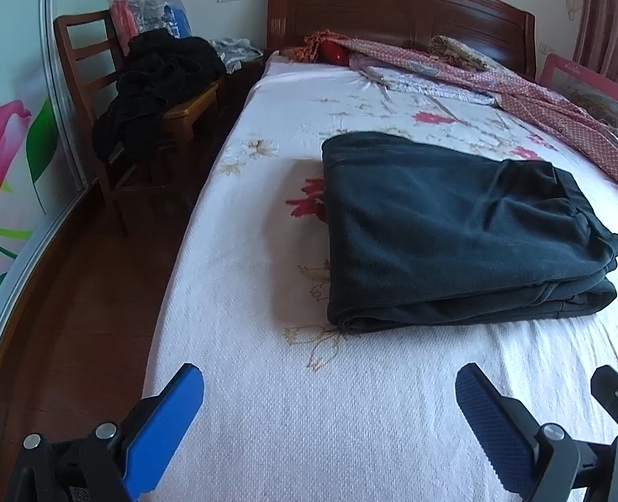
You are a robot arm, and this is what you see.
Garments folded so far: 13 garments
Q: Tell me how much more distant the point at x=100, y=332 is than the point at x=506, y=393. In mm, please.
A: Estimated 604mm.
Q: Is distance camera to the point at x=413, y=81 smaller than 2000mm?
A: yes
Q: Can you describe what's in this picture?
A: A gripper's two jaws reach over a bed with a white floral sheet and a folded dark garment, with a wooden chair piled with dark clothing off to the left.
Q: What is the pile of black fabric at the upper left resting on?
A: A wooden chair.
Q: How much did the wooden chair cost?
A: The photo can't show what the chair cost, so I can't tell.
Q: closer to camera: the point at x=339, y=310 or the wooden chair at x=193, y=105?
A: It's the point at x=339, y=310.
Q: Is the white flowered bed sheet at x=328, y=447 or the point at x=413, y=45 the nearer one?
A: The nearer one is the white flowered bed sheet at x=328, y=447.
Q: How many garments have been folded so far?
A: 13 garments.
